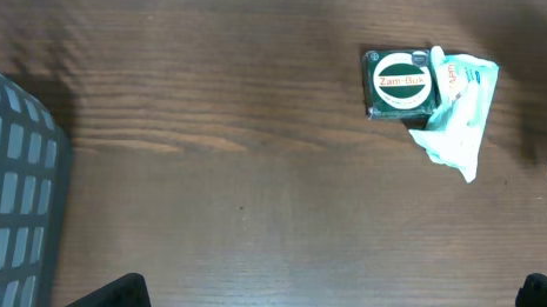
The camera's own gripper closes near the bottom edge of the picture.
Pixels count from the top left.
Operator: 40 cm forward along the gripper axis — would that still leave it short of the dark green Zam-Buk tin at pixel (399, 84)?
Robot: nope
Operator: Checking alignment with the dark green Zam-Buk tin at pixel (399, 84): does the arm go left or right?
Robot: right
